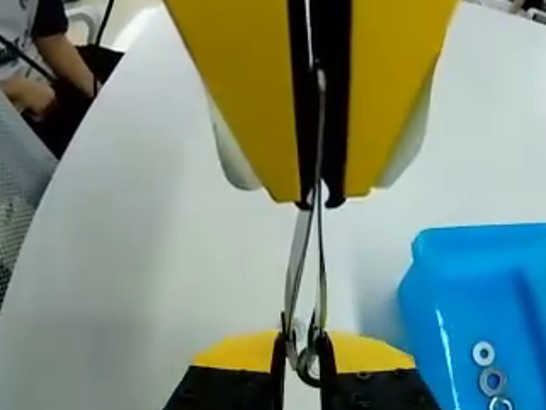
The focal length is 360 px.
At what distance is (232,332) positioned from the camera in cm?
19.6

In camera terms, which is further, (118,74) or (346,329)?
(118,74)

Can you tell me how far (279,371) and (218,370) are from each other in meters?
0.02

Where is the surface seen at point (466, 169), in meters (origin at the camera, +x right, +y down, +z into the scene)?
(0.171, -0.029, 0.285)

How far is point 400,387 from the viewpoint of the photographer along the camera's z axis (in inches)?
2.90

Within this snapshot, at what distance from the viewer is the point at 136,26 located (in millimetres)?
2028

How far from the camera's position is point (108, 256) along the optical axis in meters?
0.22

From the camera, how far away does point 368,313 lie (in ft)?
0.67

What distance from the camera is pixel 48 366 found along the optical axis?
0.555ft

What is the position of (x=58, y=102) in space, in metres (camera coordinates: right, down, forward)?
(-0.464, -0.203, 0.651)

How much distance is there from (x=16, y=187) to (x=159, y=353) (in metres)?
0.18

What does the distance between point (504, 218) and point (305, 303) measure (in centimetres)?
18.1

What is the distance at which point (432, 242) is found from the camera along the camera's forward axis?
0.18 m

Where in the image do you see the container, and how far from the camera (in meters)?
[543, 318], 0.186 meters

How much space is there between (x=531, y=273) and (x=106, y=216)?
12.03 inches

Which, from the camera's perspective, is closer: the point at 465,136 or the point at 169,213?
the point at 169,213

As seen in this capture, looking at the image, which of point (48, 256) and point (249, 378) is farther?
point (48, 256)

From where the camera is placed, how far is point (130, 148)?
11.22 inches
